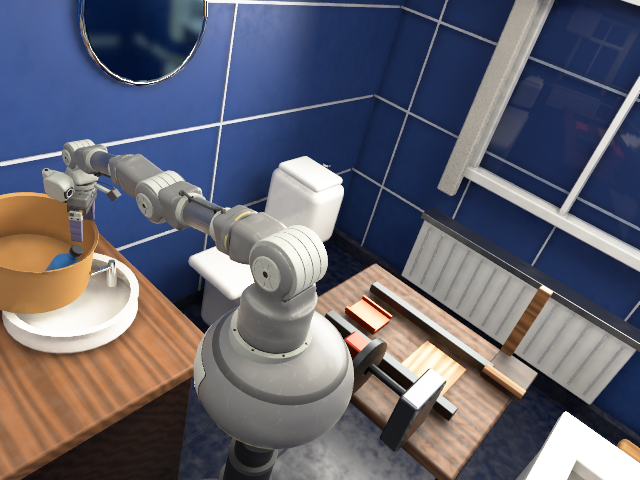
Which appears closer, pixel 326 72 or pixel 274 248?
pixel 274 248

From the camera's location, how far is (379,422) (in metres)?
1.451

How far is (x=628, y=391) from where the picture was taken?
2.612 metres

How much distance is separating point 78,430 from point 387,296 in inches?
41.86

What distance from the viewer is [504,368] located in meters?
1.689

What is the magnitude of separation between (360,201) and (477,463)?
5.616ft

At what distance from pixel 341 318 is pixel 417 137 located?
1.613 metres

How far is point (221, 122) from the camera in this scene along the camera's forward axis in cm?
219.3

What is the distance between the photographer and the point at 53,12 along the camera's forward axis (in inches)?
57.82

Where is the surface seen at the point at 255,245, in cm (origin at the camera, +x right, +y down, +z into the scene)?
(-11.4, 1.0, 89.3)

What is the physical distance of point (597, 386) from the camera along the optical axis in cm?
251.3

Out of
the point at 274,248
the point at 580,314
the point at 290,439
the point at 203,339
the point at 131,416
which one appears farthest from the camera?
the point at 580,314

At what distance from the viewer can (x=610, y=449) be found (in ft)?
5.696

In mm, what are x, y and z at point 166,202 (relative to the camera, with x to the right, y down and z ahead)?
(-312, -76, 1030)

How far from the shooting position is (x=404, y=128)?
299.0cm

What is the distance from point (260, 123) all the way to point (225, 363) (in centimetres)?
163.6

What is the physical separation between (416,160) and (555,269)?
0.975 meters

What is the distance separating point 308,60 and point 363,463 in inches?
73.18

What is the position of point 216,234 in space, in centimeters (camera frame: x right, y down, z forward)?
(-19.6, -1.0, 96.1)

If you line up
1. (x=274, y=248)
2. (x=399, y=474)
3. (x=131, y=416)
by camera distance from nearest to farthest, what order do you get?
(x=274, y=248)
(x=131, y=416)
(x=399, y=474)

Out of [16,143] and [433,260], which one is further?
[433,260]

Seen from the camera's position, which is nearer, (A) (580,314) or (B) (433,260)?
(A) (580,314)

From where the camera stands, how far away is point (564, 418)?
5.915ft
